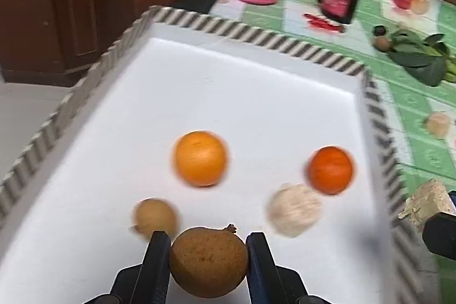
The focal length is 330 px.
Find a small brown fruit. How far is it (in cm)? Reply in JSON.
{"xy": [155, 217], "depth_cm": 16.3}
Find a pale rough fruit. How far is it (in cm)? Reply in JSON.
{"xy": [295, 210], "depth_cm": 18.3}
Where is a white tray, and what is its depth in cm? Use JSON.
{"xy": [264, 93], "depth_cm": 28.2}
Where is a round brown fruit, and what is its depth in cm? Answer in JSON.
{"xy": [209, 262], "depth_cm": 10.2}
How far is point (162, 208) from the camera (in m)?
0.17
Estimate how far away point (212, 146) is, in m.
0.19
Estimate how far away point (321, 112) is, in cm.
27.8
